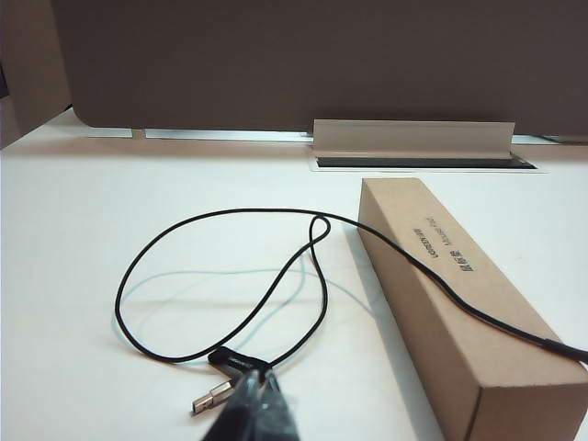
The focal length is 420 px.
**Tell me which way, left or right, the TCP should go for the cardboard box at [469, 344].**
right

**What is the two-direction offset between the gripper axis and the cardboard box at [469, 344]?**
0.104 m right, 0.100 m down

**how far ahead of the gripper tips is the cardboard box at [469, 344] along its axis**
approximately 0.113 m

